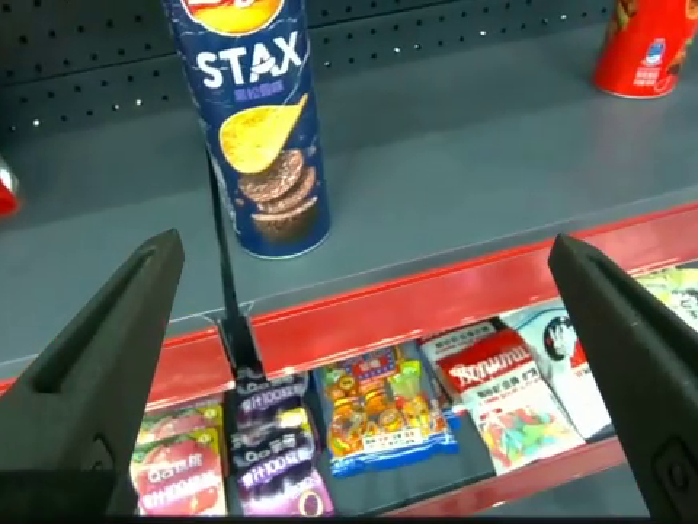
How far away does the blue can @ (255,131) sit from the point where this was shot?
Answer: 242 mm
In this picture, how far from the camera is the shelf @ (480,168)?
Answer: 362 mm
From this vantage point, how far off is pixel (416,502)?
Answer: 584 mm
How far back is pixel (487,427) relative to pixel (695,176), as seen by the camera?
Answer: 291 mm
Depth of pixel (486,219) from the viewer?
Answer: 318 mm
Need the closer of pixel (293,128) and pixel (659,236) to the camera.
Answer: Pixel (293,128)
